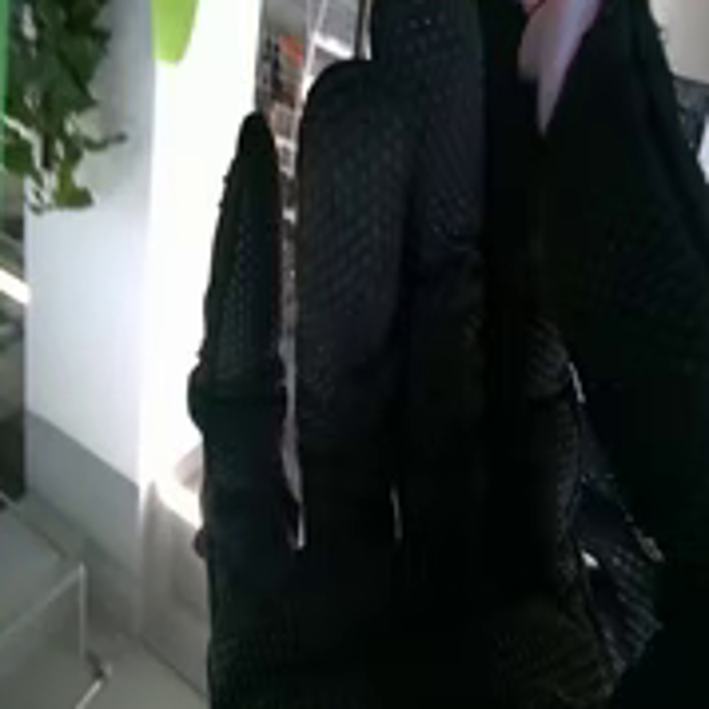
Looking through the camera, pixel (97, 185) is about 332.1 centimetres away.
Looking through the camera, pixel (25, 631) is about 335.2 centimetres away.
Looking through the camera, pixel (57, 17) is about 297.2 centimetres away.
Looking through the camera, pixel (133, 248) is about 329.7 centimetres away.
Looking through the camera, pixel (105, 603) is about 378.3 centimetres away.
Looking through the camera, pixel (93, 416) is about 358.7 centimetres away.
